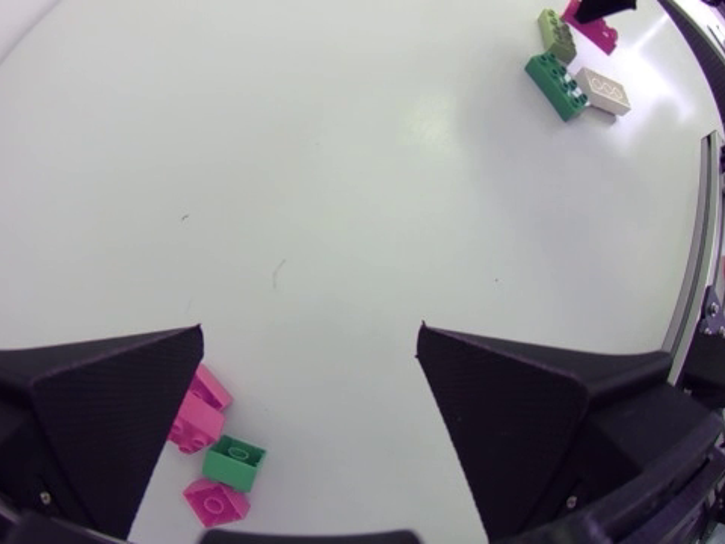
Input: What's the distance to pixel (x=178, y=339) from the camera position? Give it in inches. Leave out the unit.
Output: 3.5
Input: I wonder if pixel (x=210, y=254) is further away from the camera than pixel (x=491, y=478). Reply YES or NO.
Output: YES
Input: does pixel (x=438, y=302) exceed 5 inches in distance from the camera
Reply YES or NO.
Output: YES
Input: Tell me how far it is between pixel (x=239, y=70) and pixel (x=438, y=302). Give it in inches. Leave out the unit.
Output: 9.2
